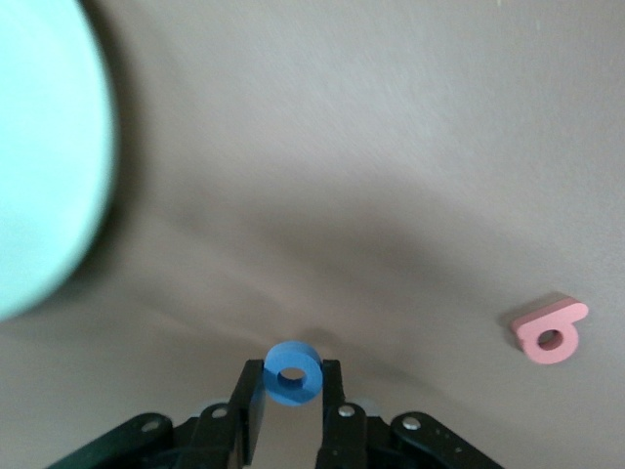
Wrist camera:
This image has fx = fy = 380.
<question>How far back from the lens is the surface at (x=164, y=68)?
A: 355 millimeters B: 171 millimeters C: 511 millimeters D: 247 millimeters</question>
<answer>B</answer>
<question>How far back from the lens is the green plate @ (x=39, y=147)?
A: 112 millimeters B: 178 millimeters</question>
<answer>B</answer>
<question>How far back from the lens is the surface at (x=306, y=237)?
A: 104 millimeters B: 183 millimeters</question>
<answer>B</answer>
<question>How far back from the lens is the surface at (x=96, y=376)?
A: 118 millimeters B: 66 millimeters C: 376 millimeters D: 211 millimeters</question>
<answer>D</answer>
